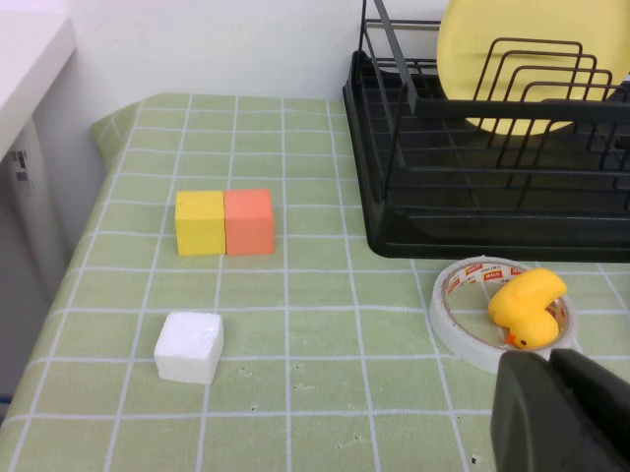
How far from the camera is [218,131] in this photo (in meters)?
0.639

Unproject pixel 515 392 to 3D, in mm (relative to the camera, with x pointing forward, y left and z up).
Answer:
(98, -33, -24)

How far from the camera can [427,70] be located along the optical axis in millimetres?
700

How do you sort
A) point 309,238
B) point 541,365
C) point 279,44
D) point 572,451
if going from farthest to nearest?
point 279,44, point 309,238, point 541,365, point 572,451

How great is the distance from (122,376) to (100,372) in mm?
14

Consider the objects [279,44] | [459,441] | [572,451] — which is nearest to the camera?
[572,451]

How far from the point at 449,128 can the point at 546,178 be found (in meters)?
0.123

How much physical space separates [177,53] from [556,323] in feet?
1.625

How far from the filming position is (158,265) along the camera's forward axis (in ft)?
1.534

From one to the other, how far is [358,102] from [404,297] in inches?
10.75

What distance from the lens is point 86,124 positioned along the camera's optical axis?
28.90 inches

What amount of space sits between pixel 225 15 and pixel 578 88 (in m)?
0.372

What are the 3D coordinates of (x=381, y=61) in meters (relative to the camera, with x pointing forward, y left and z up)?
(0.685, -0.080, 0.210)

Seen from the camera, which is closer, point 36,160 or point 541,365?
point 541,365

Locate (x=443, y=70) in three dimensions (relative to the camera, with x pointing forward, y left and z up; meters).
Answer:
(0.576, -0.127, 0.168)

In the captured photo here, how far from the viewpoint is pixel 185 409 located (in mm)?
367

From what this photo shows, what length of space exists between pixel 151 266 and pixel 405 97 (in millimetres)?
233

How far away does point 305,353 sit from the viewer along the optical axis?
0.405 meters

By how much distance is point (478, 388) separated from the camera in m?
0.390

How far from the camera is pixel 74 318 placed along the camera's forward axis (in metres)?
0.421

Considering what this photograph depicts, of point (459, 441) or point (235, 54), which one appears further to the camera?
point (235, 54)

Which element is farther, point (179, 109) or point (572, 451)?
point (179, 109)

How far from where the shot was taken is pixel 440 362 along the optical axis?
40.5cm
